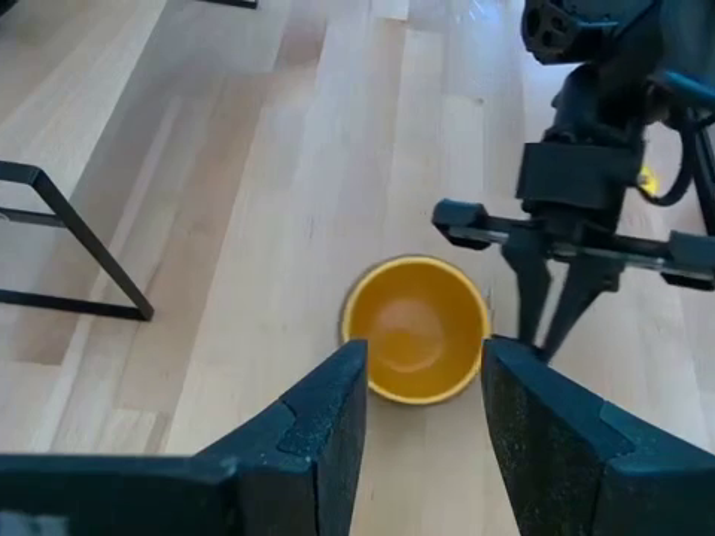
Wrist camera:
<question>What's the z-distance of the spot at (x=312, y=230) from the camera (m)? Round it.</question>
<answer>0.44 m</answer>
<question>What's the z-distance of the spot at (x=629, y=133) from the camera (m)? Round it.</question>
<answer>0.27 m</answer>
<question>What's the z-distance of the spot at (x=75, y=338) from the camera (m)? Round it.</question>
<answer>0.38 m</answer>
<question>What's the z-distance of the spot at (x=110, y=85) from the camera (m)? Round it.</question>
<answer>0.31 m</answer>
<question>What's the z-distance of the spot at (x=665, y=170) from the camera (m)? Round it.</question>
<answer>0.51 m</answer>
